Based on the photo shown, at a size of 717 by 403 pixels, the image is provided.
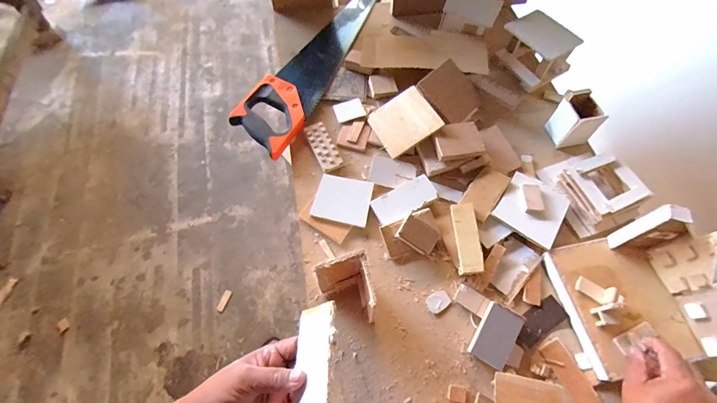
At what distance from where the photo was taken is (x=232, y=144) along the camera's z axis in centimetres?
155.3

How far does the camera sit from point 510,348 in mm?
435

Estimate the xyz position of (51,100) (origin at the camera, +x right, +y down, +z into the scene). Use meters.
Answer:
(-1.389, -0.456, 1.516)

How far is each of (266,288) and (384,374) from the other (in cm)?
94.1

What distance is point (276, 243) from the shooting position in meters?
1.404

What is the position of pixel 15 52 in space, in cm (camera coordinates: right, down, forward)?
(-143.7, -62.5, 140.2)

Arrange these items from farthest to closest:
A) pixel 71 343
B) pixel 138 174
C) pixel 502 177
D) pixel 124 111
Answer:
pixel 124 111 → pixel 138 174 → pixel 71 343 → pixel 502 177

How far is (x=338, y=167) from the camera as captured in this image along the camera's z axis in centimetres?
56.4

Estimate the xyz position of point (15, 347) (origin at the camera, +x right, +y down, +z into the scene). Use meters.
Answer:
(-1.226, 0.522, 1.195)

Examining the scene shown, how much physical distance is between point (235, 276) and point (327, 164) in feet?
3.007

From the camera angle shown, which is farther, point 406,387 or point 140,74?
point 140,74

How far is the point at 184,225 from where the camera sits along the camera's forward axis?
1402 millimetres

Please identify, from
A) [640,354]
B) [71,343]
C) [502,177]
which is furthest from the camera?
[71,343]

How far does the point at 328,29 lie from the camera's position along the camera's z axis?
2.276 ft

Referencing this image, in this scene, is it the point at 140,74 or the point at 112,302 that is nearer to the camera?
the point at 112,302

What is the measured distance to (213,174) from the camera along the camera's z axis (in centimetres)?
149.8

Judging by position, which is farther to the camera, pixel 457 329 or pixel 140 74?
pixel 140 74

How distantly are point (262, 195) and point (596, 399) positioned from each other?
4.121 feet

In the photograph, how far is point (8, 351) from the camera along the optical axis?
3.905 feet

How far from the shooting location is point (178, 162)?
1513 millimetres

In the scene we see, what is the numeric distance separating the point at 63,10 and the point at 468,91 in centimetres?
191.4

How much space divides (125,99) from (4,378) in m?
1.198

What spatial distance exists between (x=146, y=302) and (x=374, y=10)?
4.215ft
